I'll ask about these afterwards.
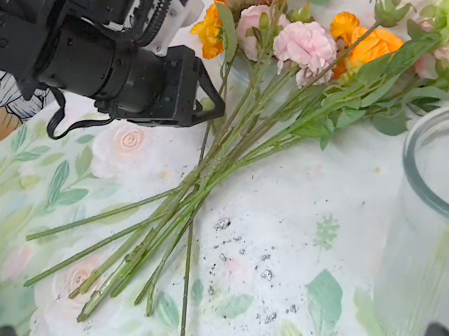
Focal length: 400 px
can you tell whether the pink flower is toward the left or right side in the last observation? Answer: Right.
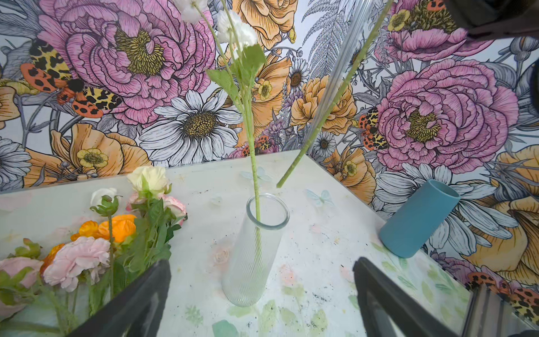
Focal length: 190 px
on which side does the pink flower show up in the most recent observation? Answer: Left.
